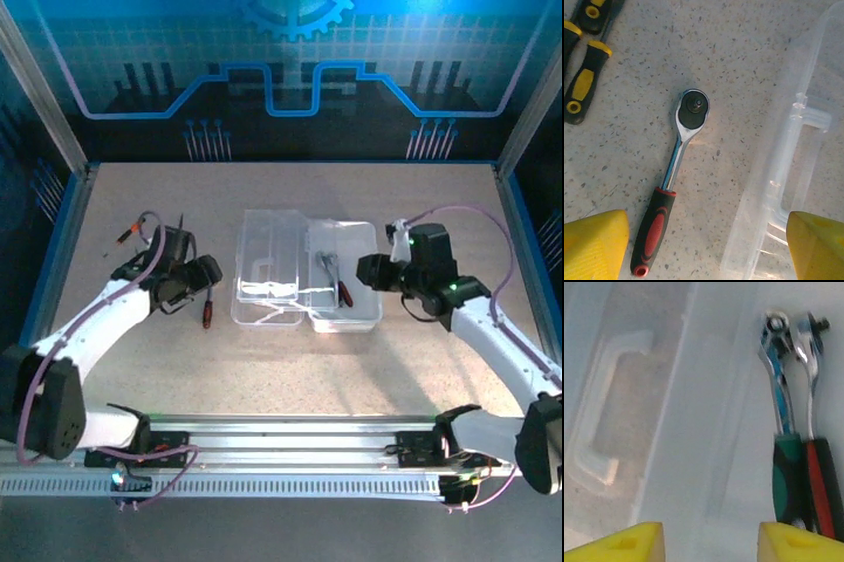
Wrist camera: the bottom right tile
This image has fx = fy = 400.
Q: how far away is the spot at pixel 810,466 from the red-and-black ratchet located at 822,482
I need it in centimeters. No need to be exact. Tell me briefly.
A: 1 centimeter
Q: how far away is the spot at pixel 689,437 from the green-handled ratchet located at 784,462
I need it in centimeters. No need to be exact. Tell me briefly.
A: 6 centimeters
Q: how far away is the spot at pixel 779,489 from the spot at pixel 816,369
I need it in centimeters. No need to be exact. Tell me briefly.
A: 8 centimeters
